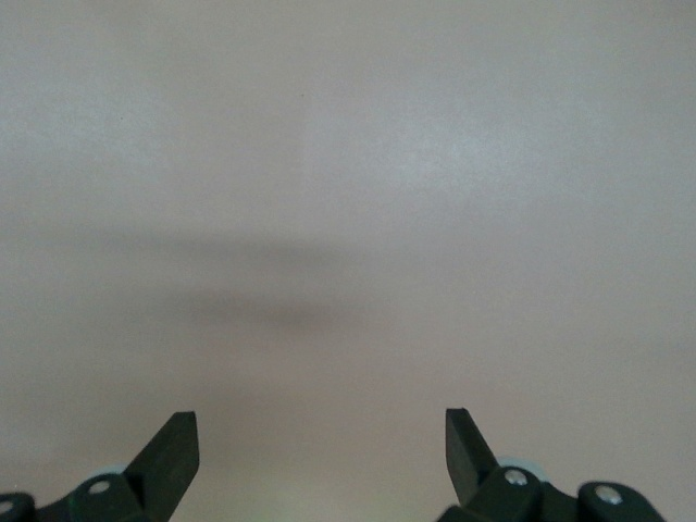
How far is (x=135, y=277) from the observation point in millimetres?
608

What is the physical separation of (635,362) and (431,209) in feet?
1.186

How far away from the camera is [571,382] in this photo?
1.955ft

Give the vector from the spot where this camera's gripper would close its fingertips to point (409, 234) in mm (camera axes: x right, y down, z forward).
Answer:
(91, -98, 413)

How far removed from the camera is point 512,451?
2.026 feet

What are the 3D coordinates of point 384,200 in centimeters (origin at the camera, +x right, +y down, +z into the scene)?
(4.6, -8.4, 57.1)

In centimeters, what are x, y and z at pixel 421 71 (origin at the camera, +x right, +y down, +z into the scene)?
(9.1, -24.8, 54.2)

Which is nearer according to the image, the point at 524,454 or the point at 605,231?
the point at 605,231

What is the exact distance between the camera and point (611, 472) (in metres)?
0.614

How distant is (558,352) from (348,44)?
0.508 m

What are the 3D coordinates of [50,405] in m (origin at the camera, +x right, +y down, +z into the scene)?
(-0.467, 0.221, 0.648)

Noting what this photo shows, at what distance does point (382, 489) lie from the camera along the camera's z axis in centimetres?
64.0

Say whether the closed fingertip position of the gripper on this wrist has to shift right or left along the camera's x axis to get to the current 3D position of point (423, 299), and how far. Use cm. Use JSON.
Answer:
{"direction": "right", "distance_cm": 11.3}

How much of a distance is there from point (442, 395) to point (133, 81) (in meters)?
0.614

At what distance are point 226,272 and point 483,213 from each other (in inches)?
14.39

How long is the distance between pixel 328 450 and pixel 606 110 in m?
0.609

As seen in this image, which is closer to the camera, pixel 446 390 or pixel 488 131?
pixel 488 131

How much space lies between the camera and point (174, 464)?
13.0 cm

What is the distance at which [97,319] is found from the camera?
2.038ft

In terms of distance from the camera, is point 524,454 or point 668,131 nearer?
point 668,131

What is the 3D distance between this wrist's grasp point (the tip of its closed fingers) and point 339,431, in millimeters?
501

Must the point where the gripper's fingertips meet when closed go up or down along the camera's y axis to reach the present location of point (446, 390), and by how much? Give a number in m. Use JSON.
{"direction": "down", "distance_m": 0.126}

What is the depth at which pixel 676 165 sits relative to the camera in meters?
0.542

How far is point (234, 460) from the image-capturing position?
64.6cm

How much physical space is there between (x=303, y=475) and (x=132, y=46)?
2.167 ft
